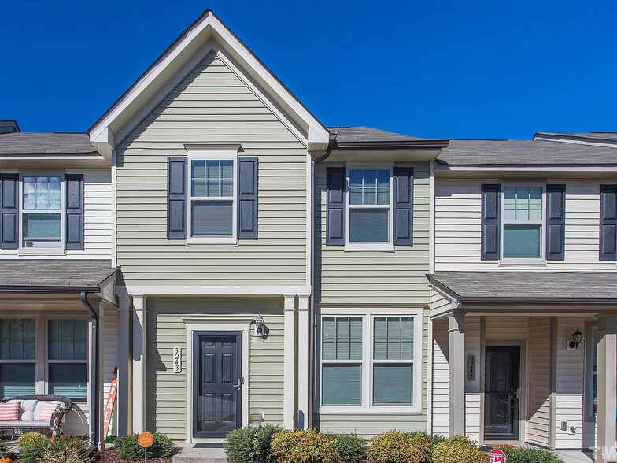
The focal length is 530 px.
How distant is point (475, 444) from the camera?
8.88 meters

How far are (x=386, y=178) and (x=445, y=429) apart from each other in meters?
4.59

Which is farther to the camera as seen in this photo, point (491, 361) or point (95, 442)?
point (491, 361)

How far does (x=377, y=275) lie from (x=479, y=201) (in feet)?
7.84

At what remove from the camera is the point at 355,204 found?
31.3ft

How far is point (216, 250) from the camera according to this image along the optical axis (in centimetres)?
914

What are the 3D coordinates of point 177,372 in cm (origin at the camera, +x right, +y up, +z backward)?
(-229, -247, -921)

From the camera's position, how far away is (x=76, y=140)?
1092cm

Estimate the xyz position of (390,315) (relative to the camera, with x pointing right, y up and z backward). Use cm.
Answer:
(147, -149, -947)

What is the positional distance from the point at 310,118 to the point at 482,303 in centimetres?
406

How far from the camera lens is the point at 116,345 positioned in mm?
9499

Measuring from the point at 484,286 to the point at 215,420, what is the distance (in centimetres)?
514

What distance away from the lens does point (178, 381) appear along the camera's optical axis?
9212 mm

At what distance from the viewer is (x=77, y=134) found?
12.2 metres

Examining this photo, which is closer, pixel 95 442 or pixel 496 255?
pixel 95 442

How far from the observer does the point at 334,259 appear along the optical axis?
944 centimetres

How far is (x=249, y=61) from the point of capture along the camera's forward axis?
8.98 m

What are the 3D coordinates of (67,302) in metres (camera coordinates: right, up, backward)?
(-4.35, -1.28, -9.45)

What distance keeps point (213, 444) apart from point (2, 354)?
167 inches

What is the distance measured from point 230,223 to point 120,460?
4107 mm
